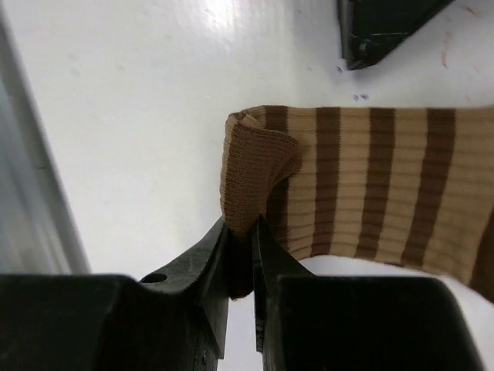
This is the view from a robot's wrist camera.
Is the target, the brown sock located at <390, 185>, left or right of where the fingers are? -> Right!
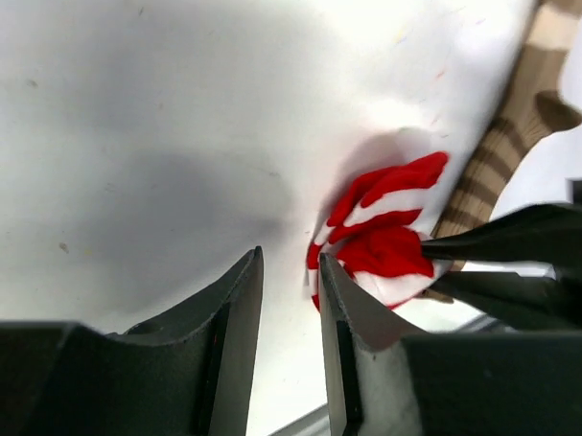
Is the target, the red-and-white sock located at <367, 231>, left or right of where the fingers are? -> Right!
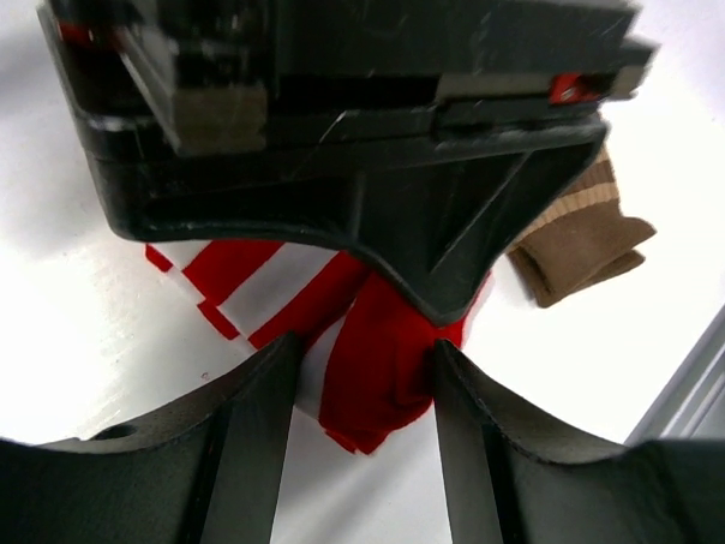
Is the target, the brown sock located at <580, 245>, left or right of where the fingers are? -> Right!
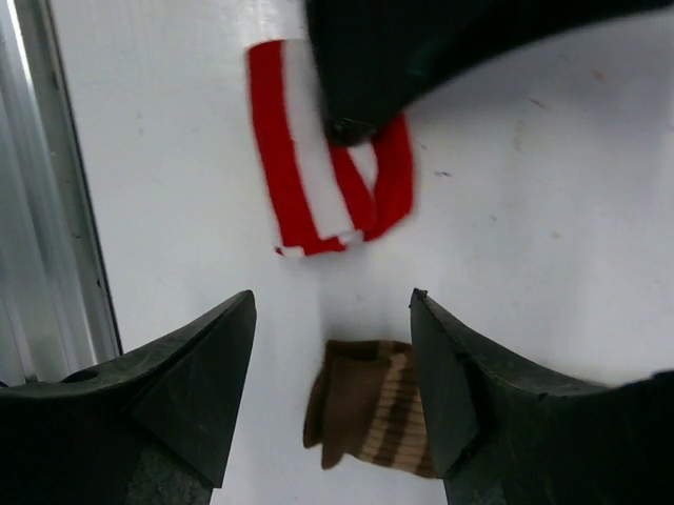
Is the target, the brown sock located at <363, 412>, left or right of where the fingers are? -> Right!
